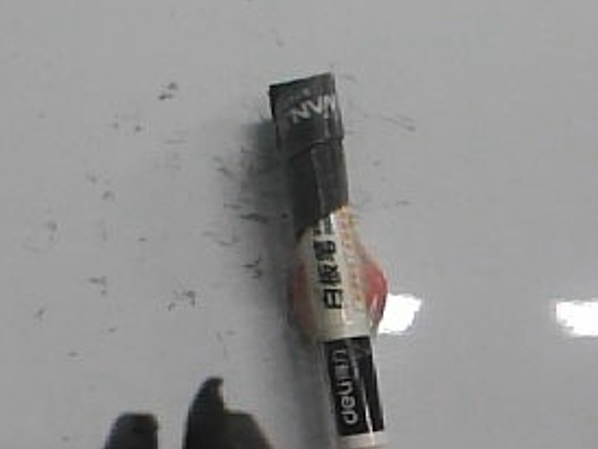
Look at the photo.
* **dist the surface at x=169, y=268 to the surface at x=465, y=353:** 98 mm
* **true distance the surface at x=544, y=82 to the surface at x=202, y=60:** 111 mm
* **lens-to-surface at x=202, y=60 distance:** 355 mm
* **measured depth of the surface at x=465, y=353:** 350 mm
